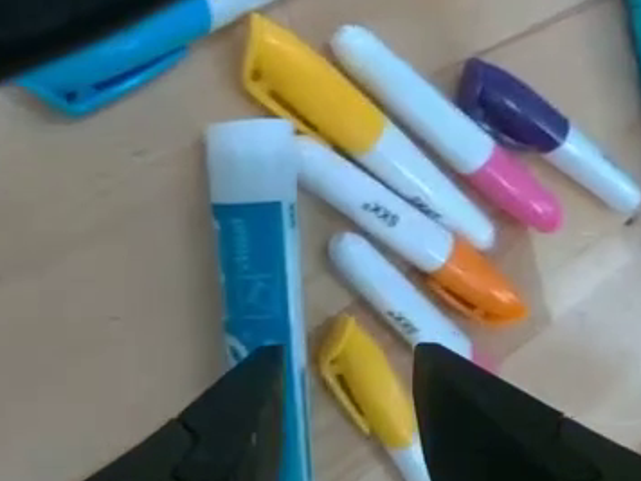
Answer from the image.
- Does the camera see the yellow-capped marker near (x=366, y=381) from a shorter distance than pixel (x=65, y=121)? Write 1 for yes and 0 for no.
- 0
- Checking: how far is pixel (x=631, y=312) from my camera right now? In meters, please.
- 0.217 meters
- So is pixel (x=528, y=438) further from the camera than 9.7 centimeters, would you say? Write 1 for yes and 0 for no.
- 0
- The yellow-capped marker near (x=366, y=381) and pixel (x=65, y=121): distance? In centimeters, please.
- 9.0 centimeters
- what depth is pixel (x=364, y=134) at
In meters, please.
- 0.136 meters
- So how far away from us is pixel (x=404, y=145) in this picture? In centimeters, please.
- 14.3 centimeters
